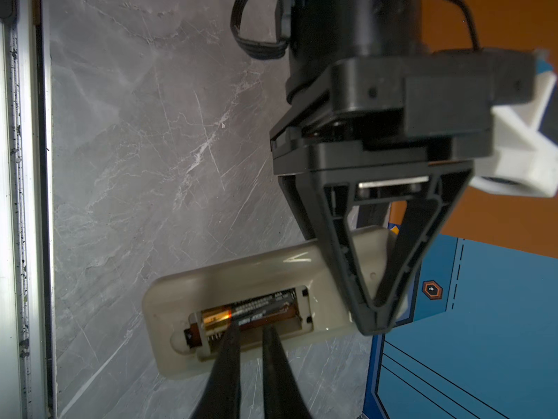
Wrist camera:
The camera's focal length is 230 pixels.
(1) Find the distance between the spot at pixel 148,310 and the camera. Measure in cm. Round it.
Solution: About 10 cm
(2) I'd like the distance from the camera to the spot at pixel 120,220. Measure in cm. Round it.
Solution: About 28 cm
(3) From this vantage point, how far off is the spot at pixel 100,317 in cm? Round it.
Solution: About 28 cm
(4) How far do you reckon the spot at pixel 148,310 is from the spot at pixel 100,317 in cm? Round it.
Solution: About 25 cm
